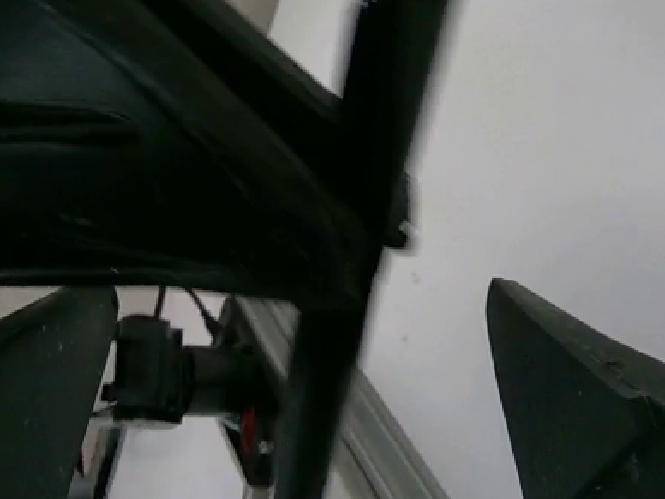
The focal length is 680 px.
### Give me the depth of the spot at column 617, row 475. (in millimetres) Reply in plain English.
The spot at column 617, row 475 has a depth from the camera of 85 mm.

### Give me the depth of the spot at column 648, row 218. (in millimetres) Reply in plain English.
The spot at column 648, row 218 has a depth from the camera of 293 mm.

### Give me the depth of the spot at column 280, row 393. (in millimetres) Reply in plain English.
The spot at column 280, row 393 has a depth from the camera of 570 mm.

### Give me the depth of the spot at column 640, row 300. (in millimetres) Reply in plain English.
The spot at column 640, row 300 has a depth from the camera of 292 mm.

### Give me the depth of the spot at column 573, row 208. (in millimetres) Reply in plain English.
The spot at column 573, row 208 has a depth from the camera of 330 mm.

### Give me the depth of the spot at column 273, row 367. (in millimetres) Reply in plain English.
The spot at column 273, row 367 has a depth from the camera of 588 mm.

